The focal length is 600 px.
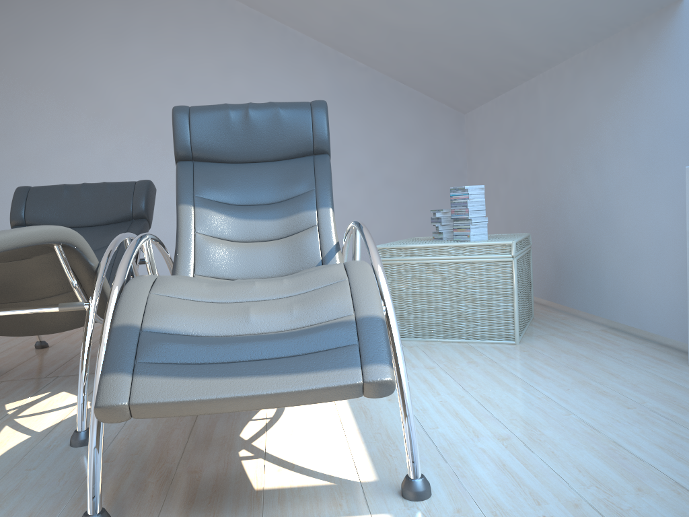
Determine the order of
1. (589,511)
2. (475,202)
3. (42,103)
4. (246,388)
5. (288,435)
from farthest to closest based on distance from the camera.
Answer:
(42,103) → (475,202) → (288,435) → (589,511) → (246,388)

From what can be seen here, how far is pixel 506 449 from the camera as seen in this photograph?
5.59 ft

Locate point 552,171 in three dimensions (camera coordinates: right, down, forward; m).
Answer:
(1.30, -0.55, 3.75)

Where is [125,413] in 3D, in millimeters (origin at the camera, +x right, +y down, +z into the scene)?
(-444, 314, 1209)

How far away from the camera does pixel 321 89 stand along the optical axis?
5173 mm

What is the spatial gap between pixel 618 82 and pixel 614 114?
6.1 inches

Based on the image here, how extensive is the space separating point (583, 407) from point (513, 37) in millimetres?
2331

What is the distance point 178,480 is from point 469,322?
181 cm

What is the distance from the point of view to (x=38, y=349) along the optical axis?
139 inches

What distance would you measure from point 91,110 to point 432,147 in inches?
115

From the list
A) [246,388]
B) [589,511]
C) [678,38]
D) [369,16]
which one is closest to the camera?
[246,388]

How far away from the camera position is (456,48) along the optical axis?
400 centimetres

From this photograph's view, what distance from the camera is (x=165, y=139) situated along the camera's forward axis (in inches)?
199

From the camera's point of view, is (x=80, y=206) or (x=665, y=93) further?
(x=80, y=206)

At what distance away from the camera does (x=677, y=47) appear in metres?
2.54

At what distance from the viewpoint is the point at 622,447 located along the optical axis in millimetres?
1664

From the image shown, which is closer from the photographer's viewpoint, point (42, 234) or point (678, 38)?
point (42, 234)

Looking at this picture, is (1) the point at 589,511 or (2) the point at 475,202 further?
(2) the point at 475,202

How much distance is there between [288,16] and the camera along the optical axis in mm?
4847

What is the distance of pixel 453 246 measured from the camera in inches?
119

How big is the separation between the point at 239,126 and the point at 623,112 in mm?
1882

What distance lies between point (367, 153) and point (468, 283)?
2508 millimetres

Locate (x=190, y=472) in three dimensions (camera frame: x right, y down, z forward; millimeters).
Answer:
(-433, 600, 1675)
